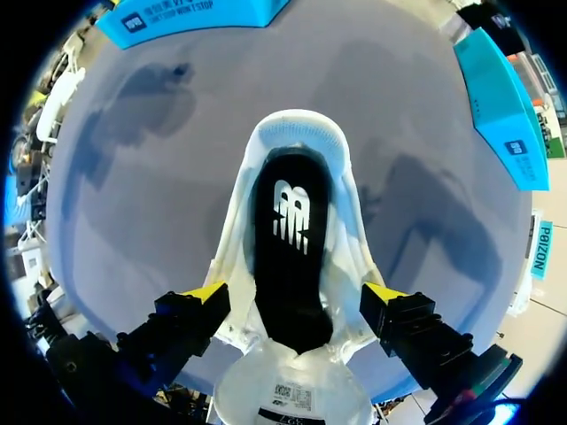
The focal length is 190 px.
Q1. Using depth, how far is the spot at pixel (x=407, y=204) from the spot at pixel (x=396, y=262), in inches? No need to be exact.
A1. 3 in

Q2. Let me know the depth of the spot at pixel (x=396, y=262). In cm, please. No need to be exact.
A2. 20 cm

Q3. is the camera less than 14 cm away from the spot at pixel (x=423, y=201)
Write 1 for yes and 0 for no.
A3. 0

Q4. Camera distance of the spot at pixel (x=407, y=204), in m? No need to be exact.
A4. 0.20 m

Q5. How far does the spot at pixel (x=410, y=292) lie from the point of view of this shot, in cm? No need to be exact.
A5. 21 cm

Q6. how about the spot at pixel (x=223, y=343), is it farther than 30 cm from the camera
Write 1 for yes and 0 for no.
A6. 0

